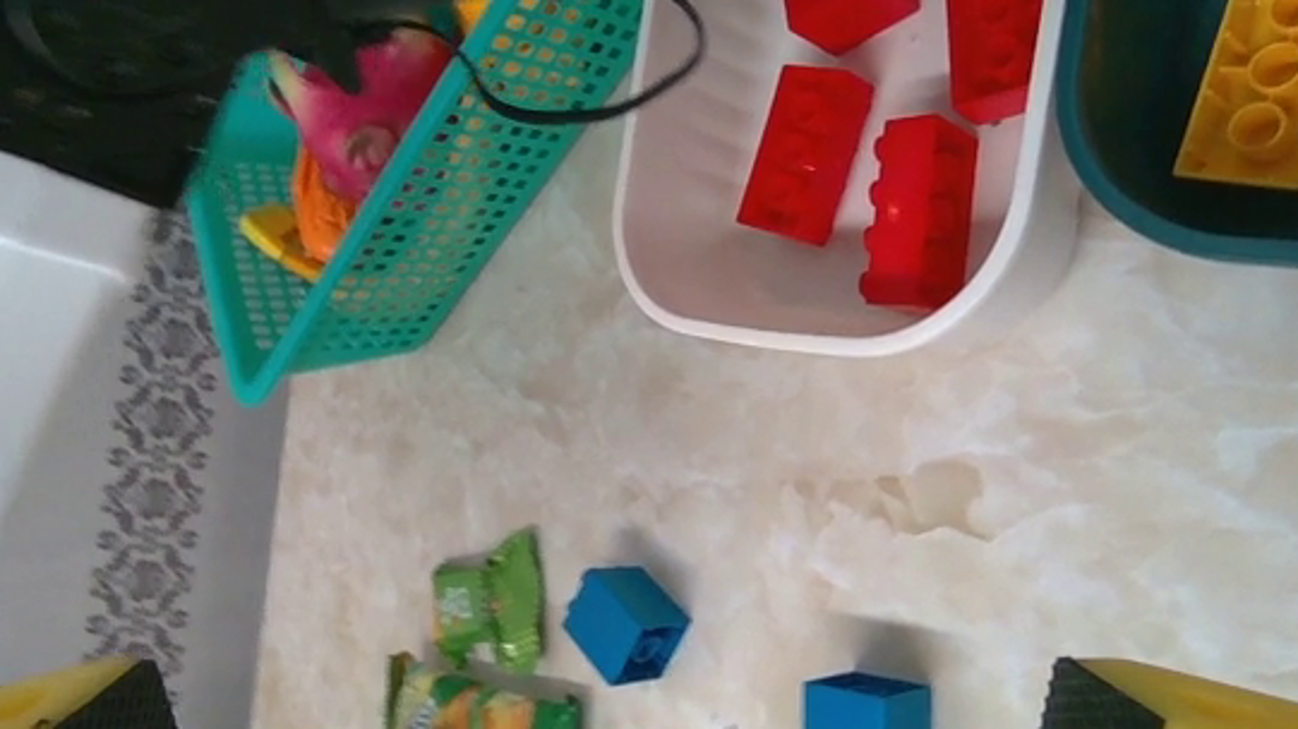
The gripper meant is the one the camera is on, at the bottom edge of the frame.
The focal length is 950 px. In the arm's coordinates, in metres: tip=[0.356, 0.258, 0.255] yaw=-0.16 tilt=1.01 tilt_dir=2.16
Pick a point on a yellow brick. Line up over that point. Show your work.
Yellow brick: pixel (1277, 53)
Where the gripper would land: (1263, 607)
Error right in the picture ≈ 0.028 m
Error up in the picture ≈ 0.144 m
Picture right, in the arm's axes = (cos(yaw), sin(yaw)) = (cos(-0.16), sin(-0.16)) = (0.987, -0.159)
Picture up, in the arm's axes = (-sin(yaw), cos(yaw)) = (0.159, 0.987)
Move = error right * picture right + error up * picture up = 0.028 * (0.987, -0.159) + 0.144 * (0.159, 0.987) = (0.051, 0.138) m
New position = tip + move = (0.356, 0.258) + (0.051, 0.138) = (0.407, 0.396) m
Length of the move = sqrt(0.051^2 + 0.138^2) = 0.147 m
Already lined up (within 0.02 m)? 0.147 >= 0.02, so no
